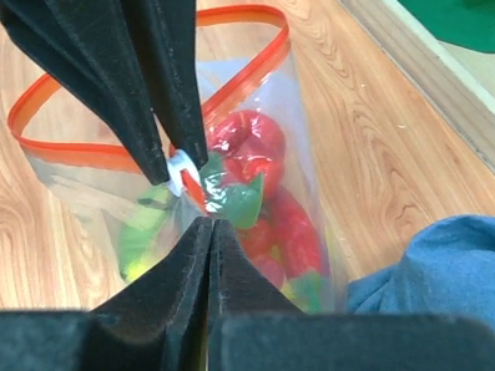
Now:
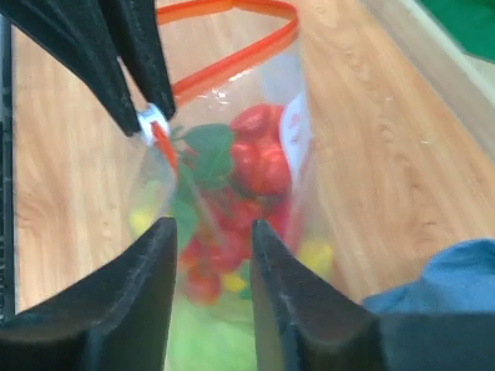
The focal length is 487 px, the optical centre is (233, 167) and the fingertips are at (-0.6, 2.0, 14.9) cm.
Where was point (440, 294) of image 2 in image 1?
[426, 271]
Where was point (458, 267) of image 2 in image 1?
[440, 244]
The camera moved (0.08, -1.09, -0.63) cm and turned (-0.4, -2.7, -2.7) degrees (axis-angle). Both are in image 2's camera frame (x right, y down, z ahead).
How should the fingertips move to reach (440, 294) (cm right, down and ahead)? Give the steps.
Same point in image 1: (426, 271)
Lens distortion: small
Corrected for the turn = (426, 271) rotated by (0.4, 2.7, 2.7) degrees = (448, 279)
Parallax in y = 279 - 294 = -15 px
Pixels from centre = 279 - 167 = 112 px
Depth = (focal length * move down - pixels from centre * move ahead) / parallax = (487 * (-1.09) - 112 * (-0.63)) / (-15) = (-530.83 - (-70.56)) / (-15) = -460.27 / (-15) = 30.7 cm
Right of the camera ≈ 13.2 cm
Down from the camera ≈ 8.1 cm
From the fingertips = (right, down, depth) - fingertips = (13.2, 8.1, 30.7) - (-0.6, 2.0, 14.9) = (13.8, 6.1, 15.8) cm
Would the fingertips close on that exact spot? no
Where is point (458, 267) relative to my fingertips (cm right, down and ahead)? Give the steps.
Same point in image 1: (440, 244)
Lens distortion: small
Corrected for the turn = (440, 244) rotated by (0.4, 2.7, 2.7) degrees = (464, 253)
Parallax in y = 253 - 267 = -14 px
Pixels from centre = 253 - 167 = 86 px
Depth = (focal length * move down - pixels from centre * move ahead) / parallax = (487 * (-1.09) - 86 * (-0.63)) / (-14) = (-530.83 - (-54.18)) / (-14) = -476.65 / (-14) = 34.0 cm
Right of the camera ≈ 15.9 cm
Down from the camera ≈ 7.1 cm
From the fingertips = (right, down, depth) - fingertips = (15.9, 7.1, 34.0) - (-0.6, 2.0, 14.9) = (16.5, 5.1, 19.1) cm
Would the fingertips close on that exact spot? no
